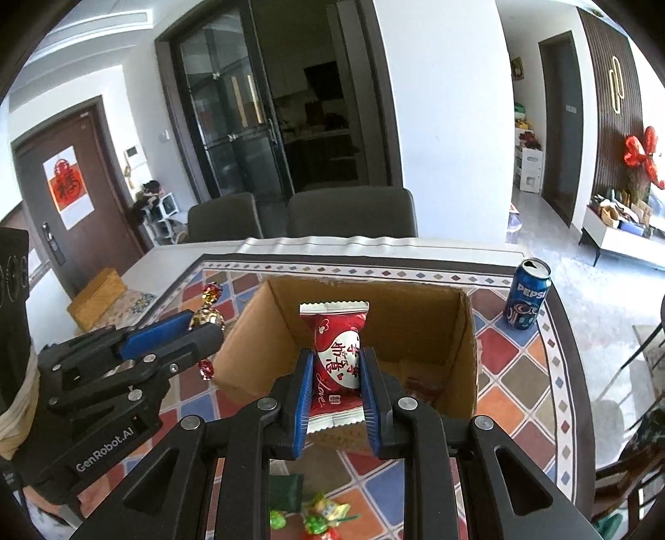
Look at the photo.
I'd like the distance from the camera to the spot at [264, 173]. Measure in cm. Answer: About 158.0 centimeters from the camera.
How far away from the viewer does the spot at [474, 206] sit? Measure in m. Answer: About 1.168 meters from the camera.
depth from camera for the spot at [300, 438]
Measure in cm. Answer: That's 7.1 centimeters.
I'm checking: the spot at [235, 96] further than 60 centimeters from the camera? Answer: yes
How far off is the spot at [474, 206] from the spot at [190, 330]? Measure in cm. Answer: Close to 139.7 centimeters.
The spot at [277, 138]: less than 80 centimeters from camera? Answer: no
